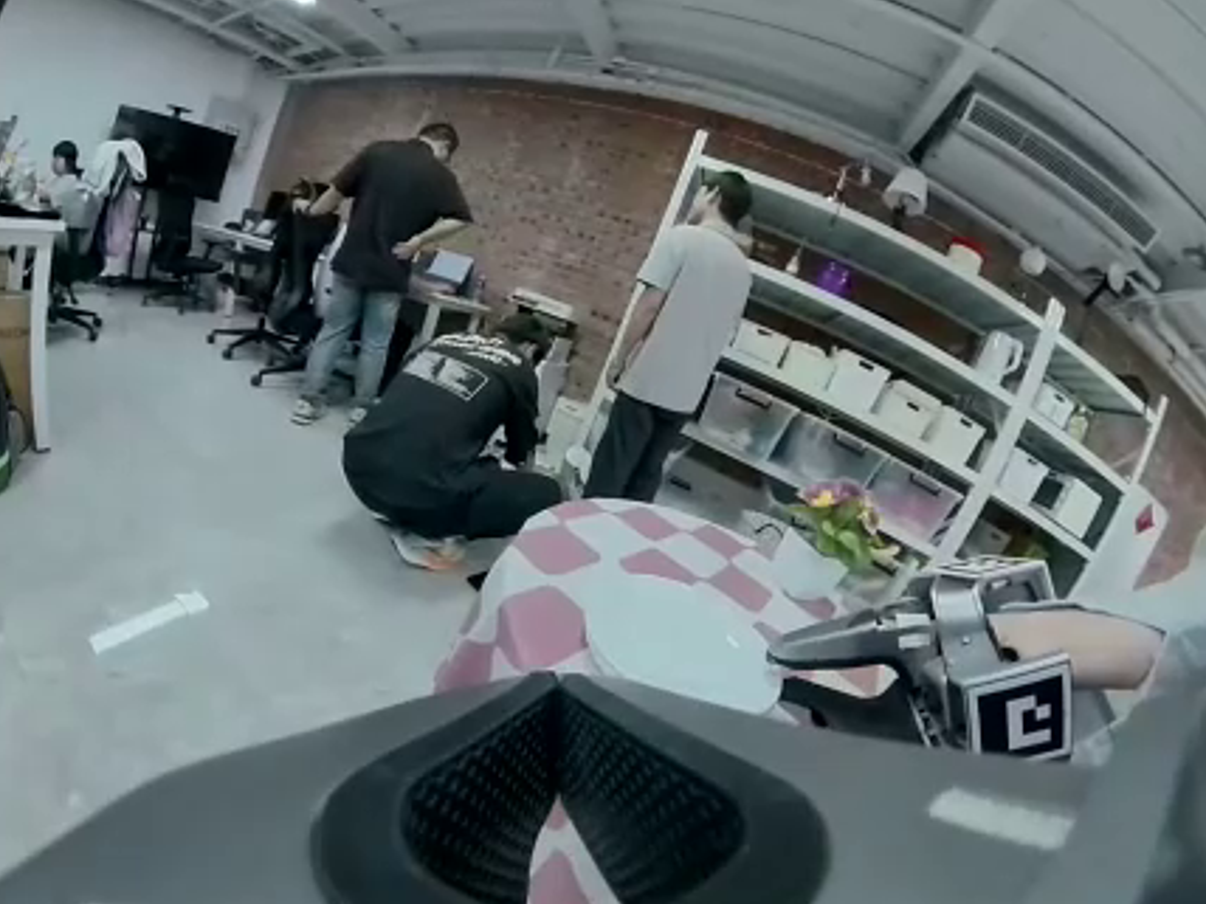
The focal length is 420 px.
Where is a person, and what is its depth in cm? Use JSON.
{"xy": [435, 440], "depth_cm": 112.8}
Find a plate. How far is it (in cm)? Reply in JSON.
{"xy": [677, 649], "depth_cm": 29.3}
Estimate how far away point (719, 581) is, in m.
0.438
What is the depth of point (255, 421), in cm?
171.5
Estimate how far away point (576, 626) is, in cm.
29.5
